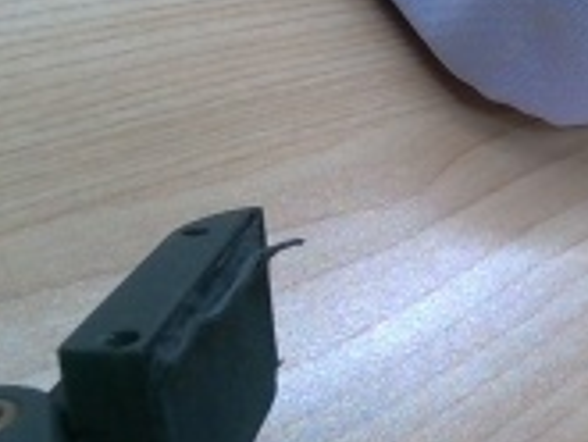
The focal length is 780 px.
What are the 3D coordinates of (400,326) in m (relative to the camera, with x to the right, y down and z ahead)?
(0.020, 0.019, 0.140)

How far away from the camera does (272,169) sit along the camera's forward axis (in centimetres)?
15.5

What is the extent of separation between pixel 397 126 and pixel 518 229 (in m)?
0.034

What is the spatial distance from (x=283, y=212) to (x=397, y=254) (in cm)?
2.3

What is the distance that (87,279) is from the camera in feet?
0.449

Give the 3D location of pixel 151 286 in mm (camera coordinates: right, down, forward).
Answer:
(-14, 7, 83)

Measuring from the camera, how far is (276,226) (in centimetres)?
14.8

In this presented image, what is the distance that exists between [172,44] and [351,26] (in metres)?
0.040

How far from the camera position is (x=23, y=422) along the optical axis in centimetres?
7.3

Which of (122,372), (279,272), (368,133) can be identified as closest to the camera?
(122,372)

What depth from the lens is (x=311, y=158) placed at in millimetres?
158

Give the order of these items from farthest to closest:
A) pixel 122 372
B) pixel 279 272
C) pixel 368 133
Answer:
1. pixel 368 133
2. pixel 279 272
3. pixel 122 372

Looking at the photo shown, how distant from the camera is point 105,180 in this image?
148 mm

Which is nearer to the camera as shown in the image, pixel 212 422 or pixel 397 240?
pixel 212 422

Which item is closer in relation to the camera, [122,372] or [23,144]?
[122,372]

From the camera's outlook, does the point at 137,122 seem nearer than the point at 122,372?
No

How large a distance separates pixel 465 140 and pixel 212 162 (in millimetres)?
54

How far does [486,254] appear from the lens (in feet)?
0.498

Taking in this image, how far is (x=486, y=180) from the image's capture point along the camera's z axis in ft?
0.533

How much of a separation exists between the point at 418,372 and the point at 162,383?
0.074 meters

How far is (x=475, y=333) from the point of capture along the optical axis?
0.465ft

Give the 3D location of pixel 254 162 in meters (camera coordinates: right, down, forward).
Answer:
(-0.007, -0.011, 0.155)

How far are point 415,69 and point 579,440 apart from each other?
0.090 metres
